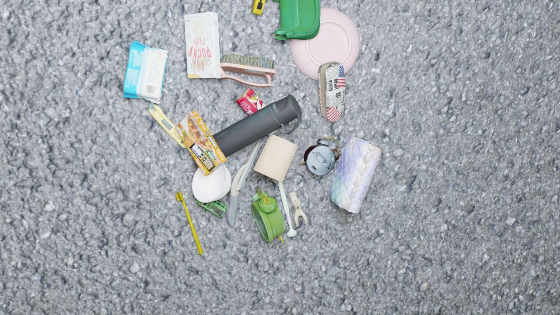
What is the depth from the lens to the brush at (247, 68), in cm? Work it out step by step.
Edge pixels: (220, 66), (275, 73)
Physical span across the view ~ 14.1 cm
Apparent span = sqrt((275 - 220)**2 + (73 - 66)**2) = 55 px
Focal length ~ 400 px
Depth = focal length * physical span / apparent span = 400 * 14.1 / 55 = 102.5 cm
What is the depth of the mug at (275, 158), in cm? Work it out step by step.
Edge pixels: (284, 139), (267, 176)
Physical span across the view ~ 10.9 cm
Apparent span = sqrt((284 - 267)**2 + (176 - 139)**2) = 41 px
Depth = focal length * physical span / apparent span = 400 * 10.9 / 41 = 106.3 cm
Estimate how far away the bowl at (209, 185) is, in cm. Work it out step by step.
Edge pixels: (191, 183), (231, 183)
Physical span across the view ~ 10.5 cm
Apparent span = 231 - 191 = 40 px
Depth = focal length * physical span / apparent span = 400 * 10.5 / 40 = 105.0 cm
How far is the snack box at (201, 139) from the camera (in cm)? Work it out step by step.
Edge pixels: (185, 117), (216, 168)
Physical span across the view ~ 15.3 cm
Apparent span = sqrt((216 - 185)**2 + (168 - 117)**2) = 60 px
Depth = focal length * physical span / apparent span = 400 * 15.3 / 60 = 102.0 cm
